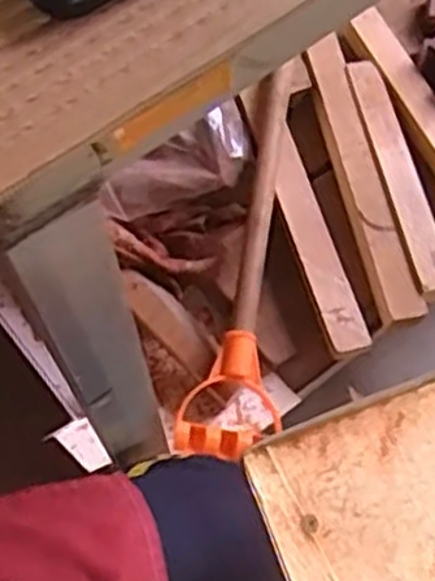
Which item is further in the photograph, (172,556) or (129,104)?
(172,556)

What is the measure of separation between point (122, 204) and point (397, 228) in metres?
0.290

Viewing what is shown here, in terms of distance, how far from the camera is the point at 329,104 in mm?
991

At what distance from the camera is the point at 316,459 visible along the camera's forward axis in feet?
1.499

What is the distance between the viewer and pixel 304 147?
991mm

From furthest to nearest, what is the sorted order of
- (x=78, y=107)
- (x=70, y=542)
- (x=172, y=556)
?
(x=172, y=556) > (x=70, y=542) > (x=78, y=107)

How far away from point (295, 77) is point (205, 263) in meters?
0.235

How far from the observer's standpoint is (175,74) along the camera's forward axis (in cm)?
28.9

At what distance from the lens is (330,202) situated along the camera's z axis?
96.7cm

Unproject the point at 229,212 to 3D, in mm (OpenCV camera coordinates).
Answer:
(12, -84, 962)

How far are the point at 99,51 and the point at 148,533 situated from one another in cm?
33.6

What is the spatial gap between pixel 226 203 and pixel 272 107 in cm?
11.4

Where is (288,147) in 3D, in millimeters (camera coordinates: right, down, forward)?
(77, -155, 965)

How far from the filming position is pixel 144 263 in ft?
3.036

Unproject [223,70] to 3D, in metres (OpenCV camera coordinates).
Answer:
(0.002, -0.074, 0.298)

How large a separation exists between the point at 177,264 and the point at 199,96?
0.631m

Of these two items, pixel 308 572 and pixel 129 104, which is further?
pixel 308 572

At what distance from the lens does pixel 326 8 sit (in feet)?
1.063

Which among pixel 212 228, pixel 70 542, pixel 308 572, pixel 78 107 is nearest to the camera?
pixel 78 107

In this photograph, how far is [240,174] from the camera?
0.945m

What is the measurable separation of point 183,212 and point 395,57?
11.82 inches

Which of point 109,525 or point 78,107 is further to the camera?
point 109,525

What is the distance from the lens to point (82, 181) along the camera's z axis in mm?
314
